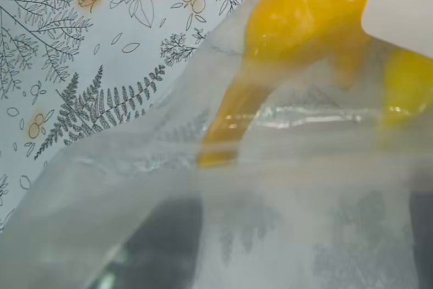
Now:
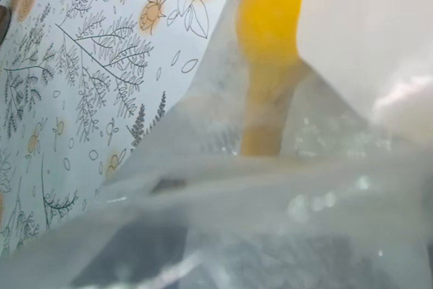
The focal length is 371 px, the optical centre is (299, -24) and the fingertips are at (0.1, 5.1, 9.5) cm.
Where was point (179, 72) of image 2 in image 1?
[120, 51]
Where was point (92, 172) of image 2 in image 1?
[11, 127]
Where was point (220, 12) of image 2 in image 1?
[167, 9]
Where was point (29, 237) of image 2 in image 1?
out of view
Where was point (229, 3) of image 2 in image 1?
[179, 3]
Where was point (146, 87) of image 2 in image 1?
[81, 59]
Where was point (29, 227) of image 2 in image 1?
out of view
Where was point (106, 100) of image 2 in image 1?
[31, 63]
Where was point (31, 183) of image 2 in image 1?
out of view
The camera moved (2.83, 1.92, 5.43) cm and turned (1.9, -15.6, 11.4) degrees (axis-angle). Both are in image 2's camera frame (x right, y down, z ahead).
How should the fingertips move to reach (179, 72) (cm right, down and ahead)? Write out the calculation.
In image 1: (120, 51)
Lens distortion: small
Corrected for the turn = (120, 51) rotated by (-1.9, 15.6, -11.4) degrees = (249, 79)
Shift in x = 249 − 179 = 70 px
Pixels from centre = 249 − 299 = -50 px
Depth = (focal length × move right − pixels from centre × move ahead) / shift = (371 × 2.83 − (-50) × 5.43) / 70 = (1049.93 − (-271.5)) / 70 = 1321.43 / 70 = 18.9 cm
Right of the camera ≈ -6.1 cm
Down from the camera ≈ 4.6 cm
Offset = (right, down, depth) − fingertips = (-6.1, 4.6, 18.9) − (0.1, 5.1, 9.5) = (-6.2, -0.5, 9.4) cm
Would the fingertips close on that exact spot? no
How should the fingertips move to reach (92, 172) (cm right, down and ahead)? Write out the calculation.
In image 1: (11, 127)
Lens distortion: small
Corrected for the turn = (11, 127) rotated by (-1.9, 15.6, -11.4) degrees = (174, 158)
Shift in x = 174 − 92 = 82 px
Pixels from centre = 174 − 299 = -125 px
Depth = (focal length × move right − pixels from centre × move ahead) / shift = (371 × 2.83 − (-125) × 5.43) / 82 = (1049.93 − (-678.75)) / 82 = 1728.68 / 82 = 21.1 cm
Right of the camera ≈ -11.8 cm
Down from the camera ≈ 10.4 cm
Offset = (right, down, depth) − fingertips = (-11.8, 10.4, 21.1) − (0.1, 5.1, 9.5) = (-11.9, 5.3, 11.6) cm
Would the fingertips close on that exact spot? no
